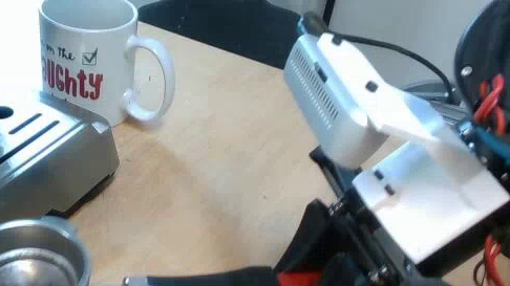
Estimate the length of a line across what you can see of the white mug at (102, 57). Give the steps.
Physical size ~ 10.7 cm
Opposite edges: (41, 60), (168, 54)
Size in the image = sqrt((168 - 41)**2 + (60 - 54)**2) = 127 px
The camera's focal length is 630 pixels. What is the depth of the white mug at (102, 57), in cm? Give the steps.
Depth = focal length * physical size / size in the image = 630 * 10.7 / 127 = 53.1 cm
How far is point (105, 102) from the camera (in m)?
0.541
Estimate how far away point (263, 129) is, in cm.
58.7
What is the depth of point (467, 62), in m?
0.275
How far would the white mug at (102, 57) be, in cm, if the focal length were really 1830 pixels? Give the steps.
Depth = focal length * physical size / size in the image = 1830 * 10.7 / 127 = 154.2 cm
